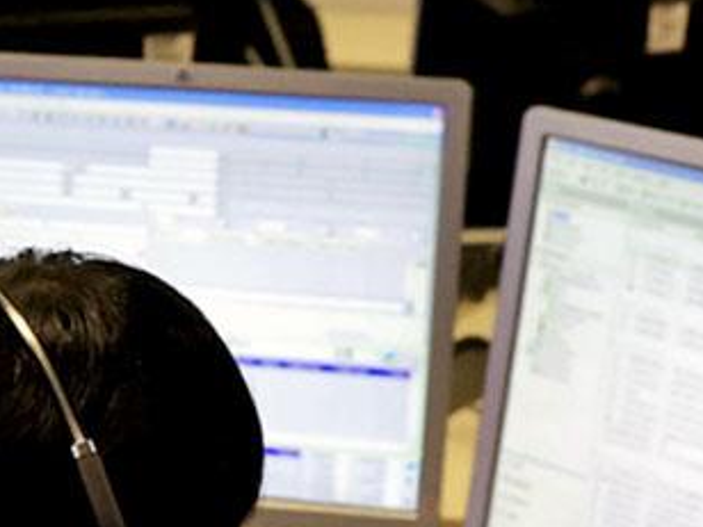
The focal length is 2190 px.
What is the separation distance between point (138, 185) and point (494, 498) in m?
0.35

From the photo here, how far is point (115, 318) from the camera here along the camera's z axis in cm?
89

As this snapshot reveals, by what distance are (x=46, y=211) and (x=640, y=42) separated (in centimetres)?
89

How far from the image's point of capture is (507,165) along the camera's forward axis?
2.25 metres

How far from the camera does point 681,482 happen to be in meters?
1.53

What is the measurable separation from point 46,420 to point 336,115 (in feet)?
2.62

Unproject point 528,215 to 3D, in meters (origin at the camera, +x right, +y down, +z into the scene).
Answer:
(0.12, -0.03, 1.57)

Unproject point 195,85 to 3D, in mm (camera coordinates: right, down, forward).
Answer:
(-114, -130, 1600)

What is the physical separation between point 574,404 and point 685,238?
153 mm

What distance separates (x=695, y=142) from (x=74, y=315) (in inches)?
27.0

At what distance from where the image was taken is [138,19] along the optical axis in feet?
7.06

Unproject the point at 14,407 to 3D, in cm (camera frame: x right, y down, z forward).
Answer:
(-13, 5, 83)

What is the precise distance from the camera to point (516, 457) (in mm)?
1610

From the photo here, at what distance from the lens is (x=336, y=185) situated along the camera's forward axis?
63.6 inches

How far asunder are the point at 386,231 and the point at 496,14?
63 centimetres

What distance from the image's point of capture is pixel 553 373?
1.58 m

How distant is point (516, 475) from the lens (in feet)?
5.29

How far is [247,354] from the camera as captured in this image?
165cm
